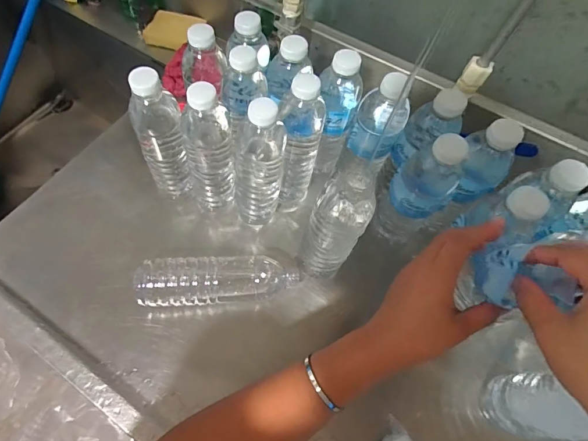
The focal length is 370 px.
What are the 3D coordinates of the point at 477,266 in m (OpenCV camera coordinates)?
(0.153, 0.039, 0.330)

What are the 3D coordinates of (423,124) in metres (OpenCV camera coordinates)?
(0.145, -0.110, 0.439)

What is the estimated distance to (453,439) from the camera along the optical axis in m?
0.454

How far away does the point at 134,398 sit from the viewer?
1.358 feet

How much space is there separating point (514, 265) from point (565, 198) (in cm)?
14.7

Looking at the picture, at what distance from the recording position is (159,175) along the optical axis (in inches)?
19.45

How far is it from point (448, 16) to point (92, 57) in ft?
3.273

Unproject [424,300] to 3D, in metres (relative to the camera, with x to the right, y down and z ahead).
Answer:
(0.107, 0.067, 0.321)

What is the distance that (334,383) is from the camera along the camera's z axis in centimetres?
31.7

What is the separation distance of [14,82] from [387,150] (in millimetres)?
965

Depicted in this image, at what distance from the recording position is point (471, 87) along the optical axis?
461 millimetres

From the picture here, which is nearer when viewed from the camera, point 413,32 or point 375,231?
point 375,231

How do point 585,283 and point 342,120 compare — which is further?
point 342,120

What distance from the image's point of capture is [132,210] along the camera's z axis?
1.745 ft

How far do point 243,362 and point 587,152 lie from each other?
1.741ft

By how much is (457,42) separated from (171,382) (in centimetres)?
62.0

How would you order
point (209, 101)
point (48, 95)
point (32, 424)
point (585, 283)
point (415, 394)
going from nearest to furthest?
point (585, 283)
point (209, 101)
point (415, 394)
point (32, 424)
point (48, 95)

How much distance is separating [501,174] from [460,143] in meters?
0.091

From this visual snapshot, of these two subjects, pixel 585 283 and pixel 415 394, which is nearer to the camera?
pixel 585 283

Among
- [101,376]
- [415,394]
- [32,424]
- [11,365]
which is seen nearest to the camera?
[101,376]

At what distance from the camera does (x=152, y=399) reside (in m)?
0.418

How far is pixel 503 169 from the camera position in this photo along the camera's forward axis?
0.439 meters

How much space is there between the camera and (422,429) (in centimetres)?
45.0
